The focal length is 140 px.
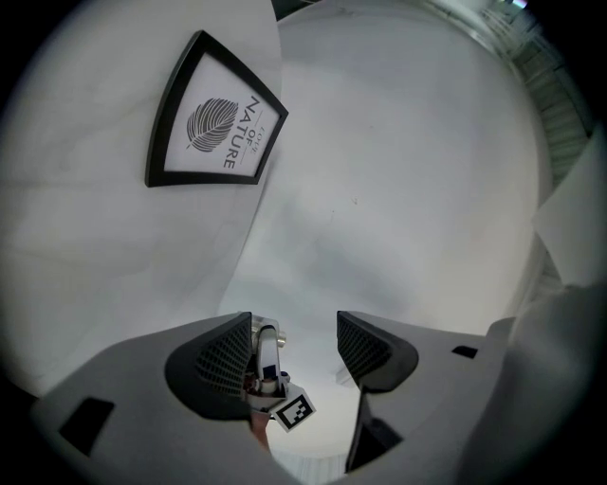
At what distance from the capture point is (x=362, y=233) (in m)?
0.659

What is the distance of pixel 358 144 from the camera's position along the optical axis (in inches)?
18.13

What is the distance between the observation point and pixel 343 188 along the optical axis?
0.518 metres

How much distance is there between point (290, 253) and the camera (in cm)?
53.7

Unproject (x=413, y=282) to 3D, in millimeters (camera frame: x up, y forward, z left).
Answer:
(-222, 664, -613)

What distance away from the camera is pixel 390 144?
1.724 ft

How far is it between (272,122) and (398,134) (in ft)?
2.061

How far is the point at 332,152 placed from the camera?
436 millimetres

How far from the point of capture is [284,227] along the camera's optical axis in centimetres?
50.9

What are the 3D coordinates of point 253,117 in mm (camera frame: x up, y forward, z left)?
(303, 270, 120)

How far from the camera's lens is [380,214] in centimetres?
64.3

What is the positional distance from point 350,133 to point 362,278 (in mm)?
670

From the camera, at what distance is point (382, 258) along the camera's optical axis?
0.708m

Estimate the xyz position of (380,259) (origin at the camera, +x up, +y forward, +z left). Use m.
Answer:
(-0.087, 0.708, -0.413)
